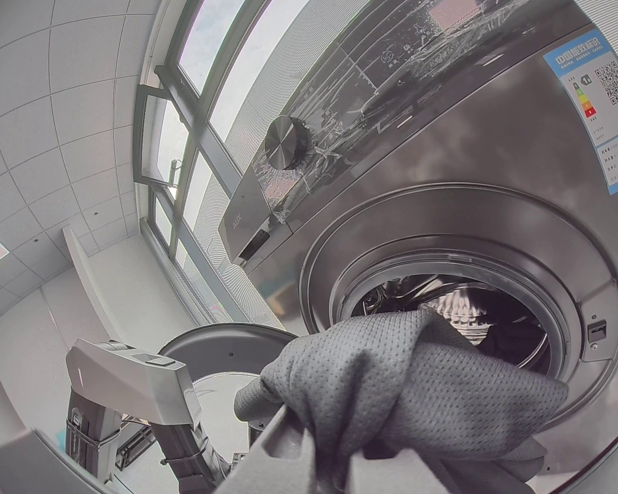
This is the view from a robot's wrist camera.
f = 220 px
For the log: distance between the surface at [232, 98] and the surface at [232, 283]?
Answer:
1851 mm.
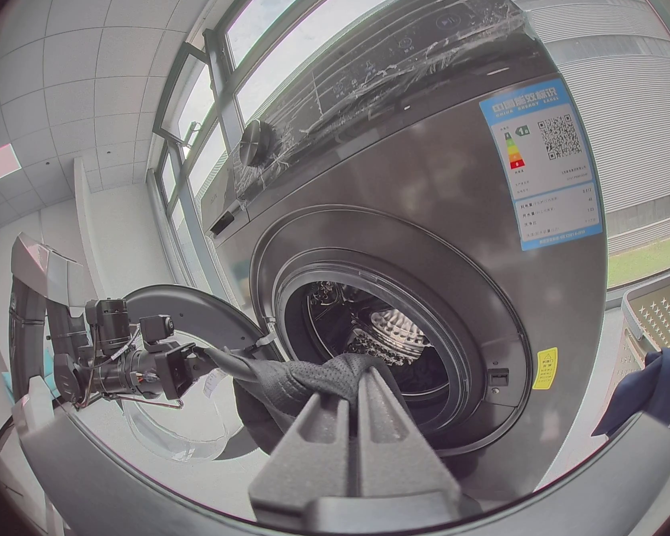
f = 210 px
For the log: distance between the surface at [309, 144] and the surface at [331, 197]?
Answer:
57 mm.
